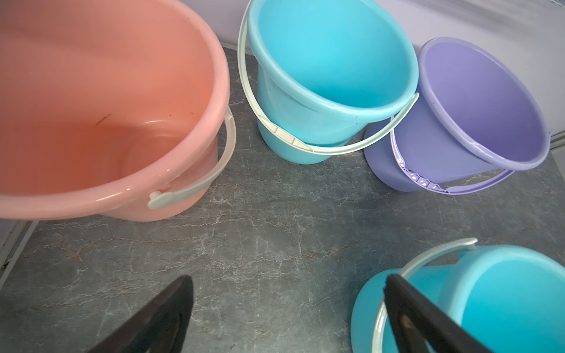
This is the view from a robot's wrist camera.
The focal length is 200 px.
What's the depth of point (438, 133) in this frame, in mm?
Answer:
253 millimeters from the camera.
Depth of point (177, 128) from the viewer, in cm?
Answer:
About 33.3 centimeters.
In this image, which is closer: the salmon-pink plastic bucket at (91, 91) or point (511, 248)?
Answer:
Closer: point (511, 248)
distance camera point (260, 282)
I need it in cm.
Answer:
It's 29.1 centimeters away.
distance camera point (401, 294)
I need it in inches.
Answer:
The camera is 3.1 inches from point (401, 294).
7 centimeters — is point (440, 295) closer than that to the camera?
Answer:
no
